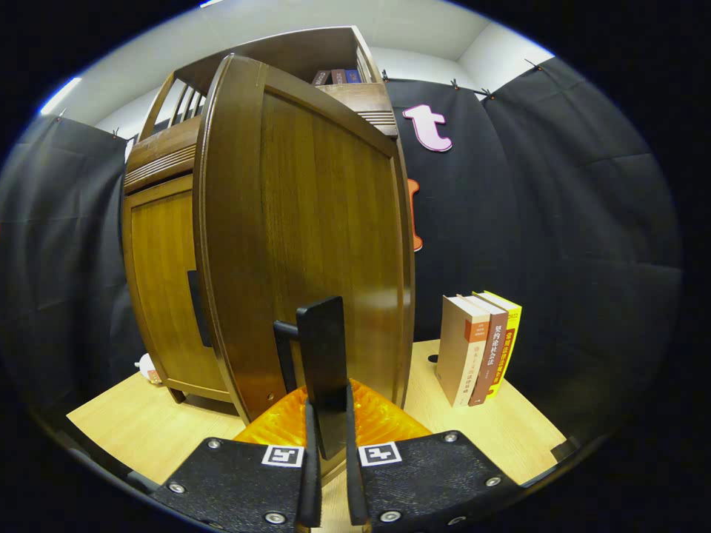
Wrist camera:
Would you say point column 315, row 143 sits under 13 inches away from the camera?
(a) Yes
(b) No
(a) Yes
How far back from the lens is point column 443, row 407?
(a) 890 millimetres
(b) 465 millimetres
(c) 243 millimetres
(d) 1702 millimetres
(b) 465 millimetres
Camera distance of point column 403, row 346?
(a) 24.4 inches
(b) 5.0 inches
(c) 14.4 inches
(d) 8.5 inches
(c) 14.4 inches
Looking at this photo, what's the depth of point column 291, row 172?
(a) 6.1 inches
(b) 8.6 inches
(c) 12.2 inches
(a) 6.1 inches
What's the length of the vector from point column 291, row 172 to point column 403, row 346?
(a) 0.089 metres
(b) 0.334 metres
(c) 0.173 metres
(b) 0.334 metres
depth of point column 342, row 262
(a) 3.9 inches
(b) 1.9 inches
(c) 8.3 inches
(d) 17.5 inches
(c) 8.3 inches
